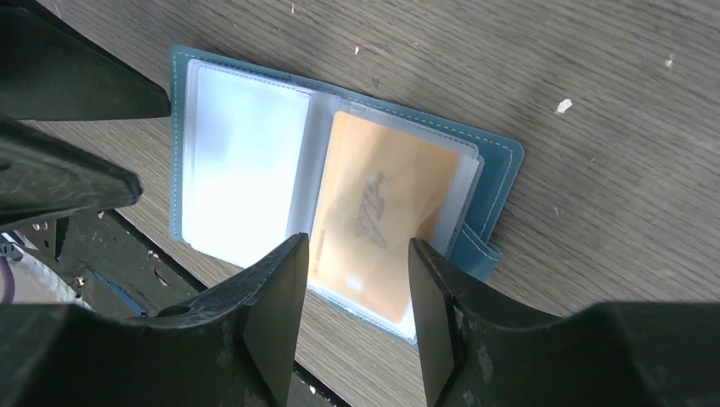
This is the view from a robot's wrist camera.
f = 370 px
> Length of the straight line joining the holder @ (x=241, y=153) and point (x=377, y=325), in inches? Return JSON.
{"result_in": 4.1}
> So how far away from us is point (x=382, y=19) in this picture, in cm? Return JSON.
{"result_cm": 14.1}
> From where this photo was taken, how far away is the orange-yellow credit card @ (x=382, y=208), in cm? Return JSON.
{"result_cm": 15.2}
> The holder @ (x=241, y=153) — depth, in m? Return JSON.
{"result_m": 0.171}
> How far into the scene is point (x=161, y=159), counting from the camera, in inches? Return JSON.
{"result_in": 8.6}
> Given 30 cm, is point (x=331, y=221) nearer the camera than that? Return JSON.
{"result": true}
